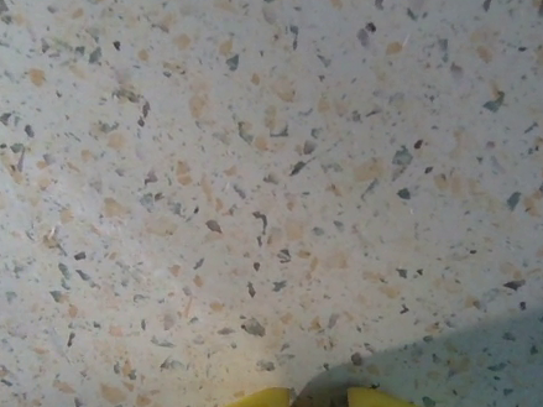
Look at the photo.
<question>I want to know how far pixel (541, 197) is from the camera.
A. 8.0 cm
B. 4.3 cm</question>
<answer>A</answer>
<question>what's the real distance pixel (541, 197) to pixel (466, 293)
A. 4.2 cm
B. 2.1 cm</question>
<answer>B</answer>
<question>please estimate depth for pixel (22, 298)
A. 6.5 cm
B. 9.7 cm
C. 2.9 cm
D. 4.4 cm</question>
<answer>B</answer>
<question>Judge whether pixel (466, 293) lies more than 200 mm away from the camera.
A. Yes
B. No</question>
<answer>B</answer>
